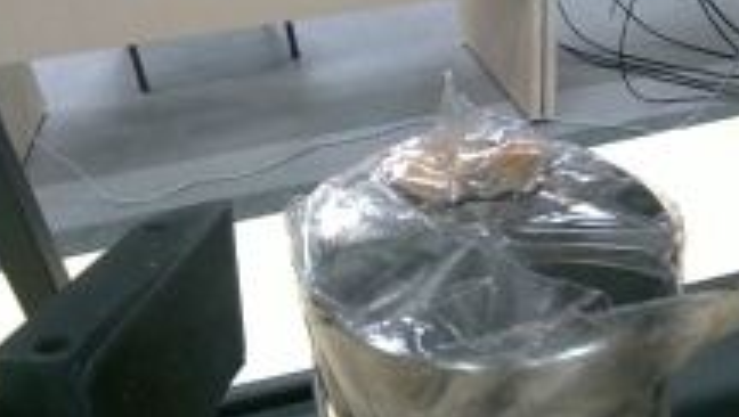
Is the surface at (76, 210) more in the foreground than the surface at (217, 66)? yes
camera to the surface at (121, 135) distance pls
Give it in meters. 1.86
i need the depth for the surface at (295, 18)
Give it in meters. 1.47
